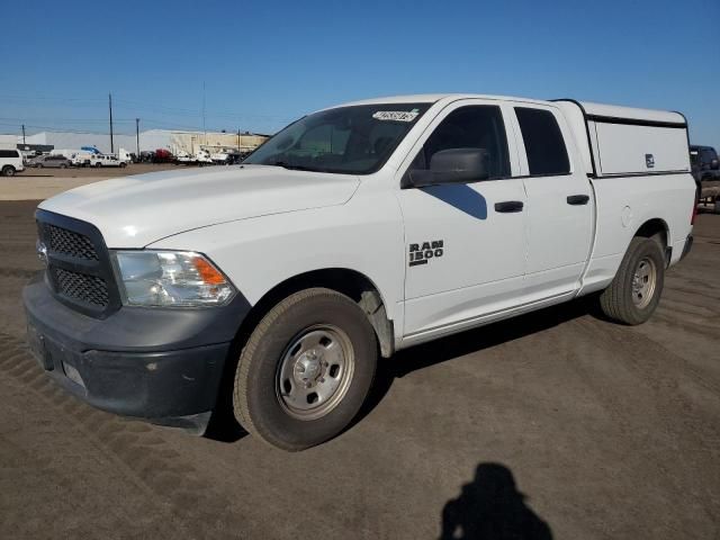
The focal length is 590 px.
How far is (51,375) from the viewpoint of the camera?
304 centimetres

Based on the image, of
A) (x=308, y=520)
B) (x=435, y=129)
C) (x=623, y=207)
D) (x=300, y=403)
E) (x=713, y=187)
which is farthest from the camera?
(x=713, y=187)

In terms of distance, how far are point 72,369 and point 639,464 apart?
2902mm

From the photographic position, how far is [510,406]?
3809 mm

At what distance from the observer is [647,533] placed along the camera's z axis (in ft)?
8.38

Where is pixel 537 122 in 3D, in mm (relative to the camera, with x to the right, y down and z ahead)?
(1333, -1113, 4465)

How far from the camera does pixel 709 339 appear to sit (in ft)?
17.5

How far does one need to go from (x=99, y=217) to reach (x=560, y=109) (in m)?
3.61

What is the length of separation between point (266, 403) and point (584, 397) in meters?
2.22

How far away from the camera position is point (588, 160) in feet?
15.7

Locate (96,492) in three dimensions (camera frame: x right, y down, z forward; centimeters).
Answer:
(-122, 103, 274)

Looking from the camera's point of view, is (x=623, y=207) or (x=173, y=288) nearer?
(x=173, y=288)

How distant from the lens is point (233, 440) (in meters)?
3.30

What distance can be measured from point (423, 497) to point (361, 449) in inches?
21.4

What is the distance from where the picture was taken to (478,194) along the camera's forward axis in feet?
12.5

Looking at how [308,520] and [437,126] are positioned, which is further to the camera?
[437,126]

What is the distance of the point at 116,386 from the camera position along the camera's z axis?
2658 mm

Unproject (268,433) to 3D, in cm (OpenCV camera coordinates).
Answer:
(-46, 83, 300)

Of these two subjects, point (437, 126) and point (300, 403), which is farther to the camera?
point (437, 126)

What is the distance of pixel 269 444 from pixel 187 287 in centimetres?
107

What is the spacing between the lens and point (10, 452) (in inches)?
120

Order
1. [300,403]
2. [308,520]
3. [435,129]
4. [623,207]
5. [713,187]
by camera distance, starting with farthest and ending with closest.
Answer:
[713,187] > [623,207] > [435,129] > [300,403] > [308,520]

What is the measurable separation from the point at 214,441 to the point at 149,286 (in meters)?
1.06
